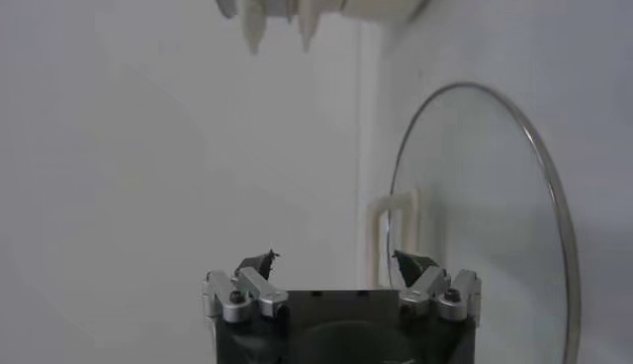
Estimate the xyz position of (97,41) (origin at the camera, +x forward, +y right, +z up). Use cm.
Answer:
(59.4, -40.7, 26.2)

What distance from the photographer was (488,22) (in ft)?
0.814

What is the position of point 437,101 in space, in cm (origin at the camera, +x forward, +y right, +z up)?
(32.7, 12.1, 8.3)

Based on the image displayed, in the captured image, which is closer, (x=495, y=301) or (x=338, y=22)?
(x=495, y=301)

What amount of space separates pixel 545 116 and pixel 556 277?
95 millimetres

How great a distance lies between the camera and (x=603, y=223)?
159mm

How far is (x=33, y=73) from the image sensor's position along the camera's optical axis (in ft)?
1.892

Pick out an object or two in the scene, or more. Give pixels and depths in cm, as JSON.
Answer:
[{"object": "cover", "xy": [484, 187], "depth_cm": 25.0}]

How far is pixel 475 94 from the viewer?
0.264 m

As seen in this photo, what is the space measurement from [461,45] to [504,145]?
0.111m

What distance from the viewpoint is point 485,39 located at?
0.252 m

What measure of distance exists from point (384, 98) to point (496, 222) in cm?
30.7

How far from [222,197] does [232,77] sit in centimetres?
23.4

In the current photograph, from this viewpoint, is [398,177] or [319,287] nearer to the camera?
[398,177]

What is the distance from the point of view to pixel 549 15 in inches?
7.61

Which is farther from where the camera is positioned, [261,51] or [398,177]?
[261,51]

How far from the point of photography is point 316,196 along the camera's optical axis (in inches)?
26.03

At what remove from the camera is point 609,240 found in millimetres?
156
